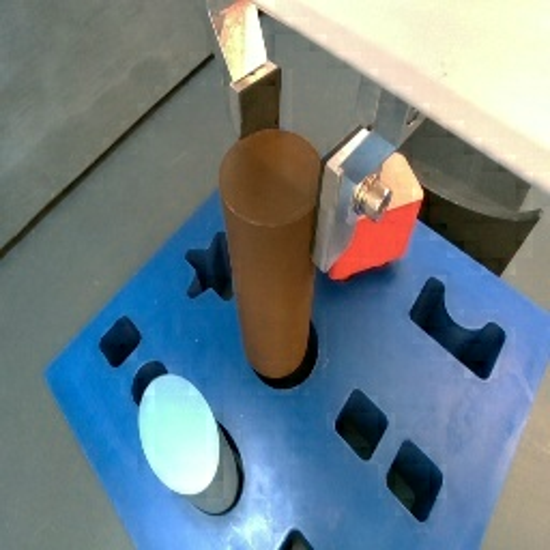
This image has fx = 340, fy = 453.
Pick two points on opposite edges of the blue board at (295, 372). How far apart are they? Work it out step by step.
True size ≈ 29.6 cm
Opposite edges: (48, 372), (542, 372)
Apparent size = 542 − 48 = 494 px
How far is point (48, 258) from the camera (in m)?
0.314
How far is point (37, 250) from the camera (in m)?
0.320
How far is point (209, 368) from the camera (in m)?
0.205
